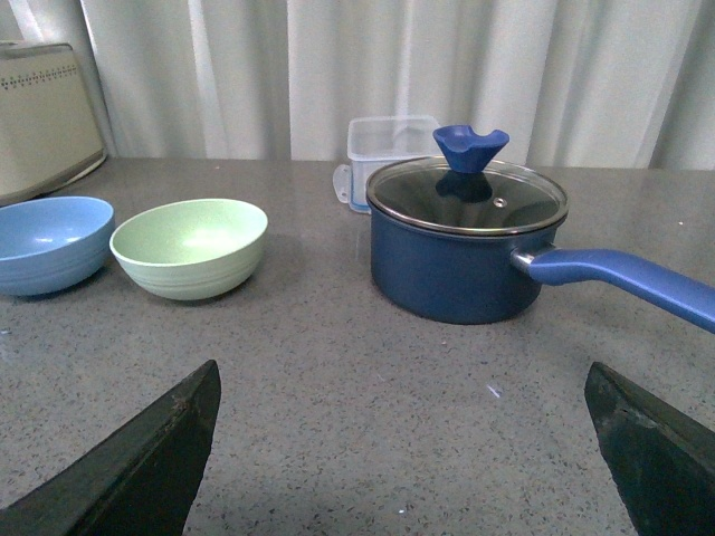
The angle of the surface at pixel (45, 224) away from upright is 28 deg.
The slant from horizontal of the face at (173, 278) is 77 deg.
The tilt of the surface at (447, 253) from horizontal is 83 deg.
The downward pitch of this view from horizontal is 30 deg.
